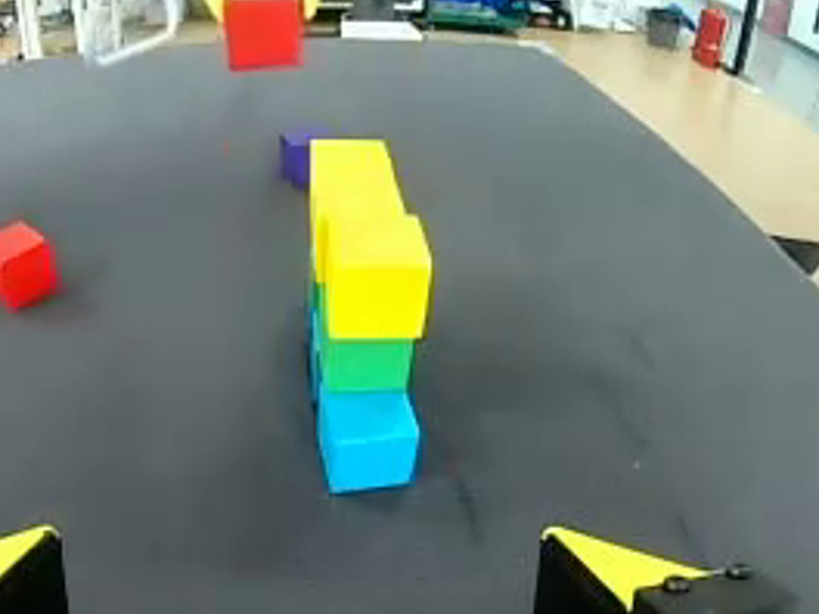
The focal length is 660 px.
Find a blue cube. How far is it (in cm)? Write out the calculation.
Location: (370, 432)
Edge pixels: (321, 441), (417, 441)
Span in the image = 417 - 321 = 96 px
True span ≈ 3.3 cm
Depth = focal length * true span / span in the image = 660 * 3.3 / 96 = 22.7 cm
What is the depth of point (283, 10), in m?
0.242
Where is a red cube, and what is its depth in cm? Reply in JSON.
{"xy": [17, 262], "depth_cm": 30.1}
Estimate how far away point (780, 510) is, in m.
0.218
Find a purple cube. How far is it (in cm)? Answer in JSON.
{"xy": [293, 144], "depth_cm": 40.4}
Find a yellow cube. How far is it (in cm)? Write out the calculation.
Location: (376, 262)
Edge pixels: (376, 215), (376, 339)
Span in the image = 339 - 215 = 124 px
True span ≈ 4.0 cm
Depth = focal length * true span / span in the image = 660 * 4.0 / 124 = 21.3 cm
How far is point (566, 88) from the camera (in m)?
0.618
